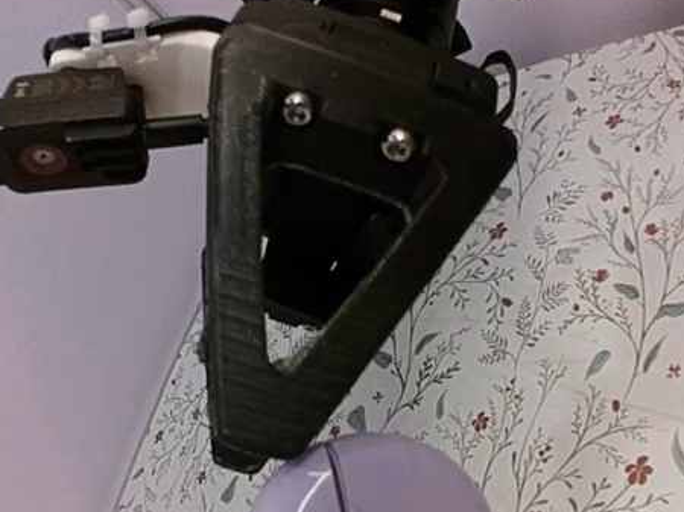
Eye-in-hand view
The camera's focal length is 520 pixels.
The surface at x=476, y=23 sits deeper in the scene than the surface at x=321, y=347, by 21 inches.
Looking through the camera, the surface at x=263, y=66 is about 4 inches away.
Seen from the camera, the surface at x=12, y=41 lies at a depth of 23 inches.
